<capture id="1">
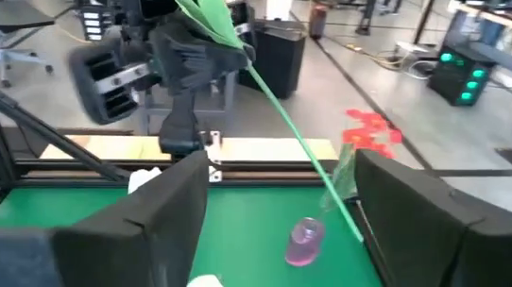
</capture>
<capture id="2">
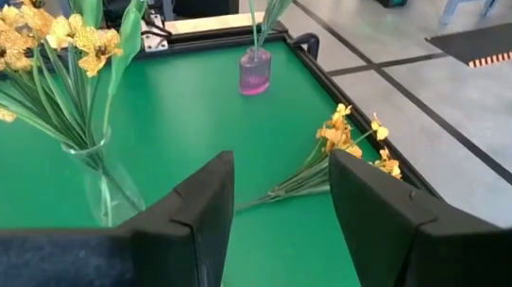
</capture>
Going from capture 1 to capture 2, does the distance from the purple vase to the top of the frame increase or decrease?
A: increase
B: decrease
B
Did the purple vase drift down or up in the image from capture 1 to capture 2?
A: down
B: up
B
